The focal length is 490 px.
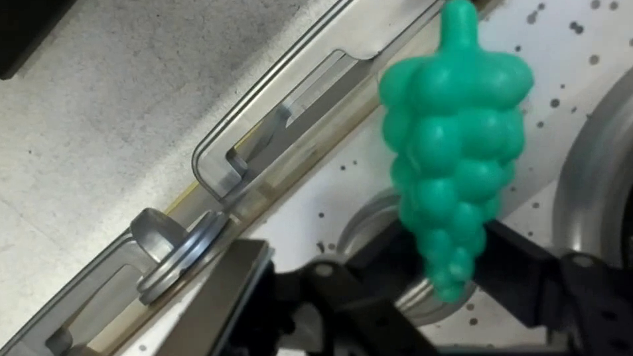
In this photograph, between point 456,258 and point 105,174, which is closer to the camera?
point 456,258

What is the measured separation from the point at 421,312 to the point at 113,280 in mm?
258

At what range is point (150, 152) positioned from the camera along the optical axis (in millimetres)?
786

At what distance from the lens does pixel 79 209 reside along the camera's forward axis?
82.8 cm

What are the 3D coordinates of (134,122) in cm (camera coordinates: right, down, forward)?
(-27.6, -8.5, 77.1)

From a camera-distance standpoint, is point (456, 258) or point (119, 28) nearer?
point (456, 258)

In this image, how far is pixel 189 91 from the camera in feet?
2.457

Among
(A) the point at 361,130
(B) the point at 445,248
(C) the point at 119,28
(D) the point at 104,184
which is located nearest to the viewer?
(B) the point at 445,248

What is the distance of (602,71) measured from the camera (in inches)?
5.69

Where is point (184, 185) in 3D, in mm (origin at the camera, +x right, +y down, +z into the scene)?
(-210, 13, 802)

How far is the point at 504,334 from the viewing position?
0.601 feet

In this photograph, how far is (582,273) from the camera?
10.8cm

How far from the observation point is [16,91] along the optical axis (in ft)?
2.509

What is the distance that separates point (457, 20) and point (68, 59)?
2.453 ft

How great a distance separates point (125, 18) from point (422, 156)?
0.701 meters

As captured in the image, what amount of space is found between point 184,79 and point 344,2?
0.508 meters

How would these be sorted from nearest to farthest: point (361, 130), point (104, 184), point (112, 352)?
1. point (361, 130)
2. point (112, 352)
3. point (104, 184)

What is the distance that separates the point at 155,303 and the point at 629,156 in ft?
0.653

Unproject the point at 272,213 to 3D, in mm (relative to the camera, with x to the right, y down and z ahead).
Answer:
(-16, 13, 177)

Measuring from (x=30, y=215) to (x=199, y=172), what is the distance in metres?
0.648

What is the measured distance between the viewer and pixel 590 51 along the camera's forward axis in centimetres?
14.3

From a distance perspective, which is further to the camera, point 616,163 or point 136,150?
point 136,150

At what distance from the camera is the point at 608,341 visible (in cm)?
8.0
